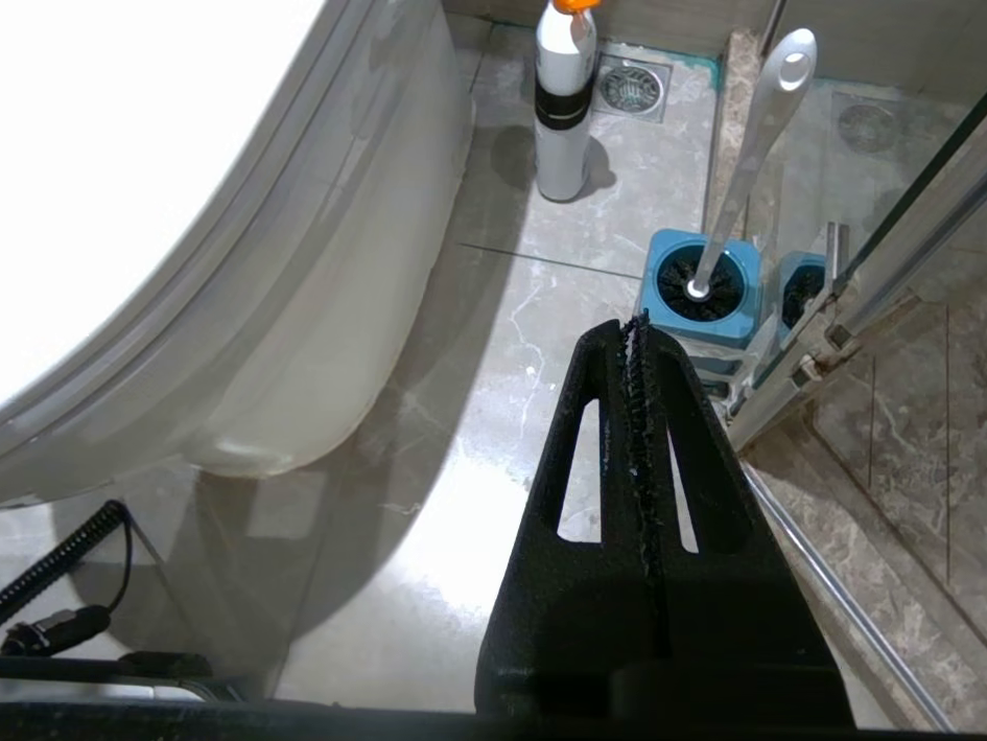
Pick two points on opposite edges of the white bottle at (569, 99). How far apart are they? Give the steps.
True size ≈ 6.0 cm
Opposite edges: (535, 98), (590, 101)
Size in the image = √((590 − 535)² + (101 − 98)²) = 55 px
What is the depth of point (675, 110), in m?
0.936
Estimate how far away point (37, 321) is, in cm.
30.8
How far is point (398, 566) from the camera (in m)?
0.680
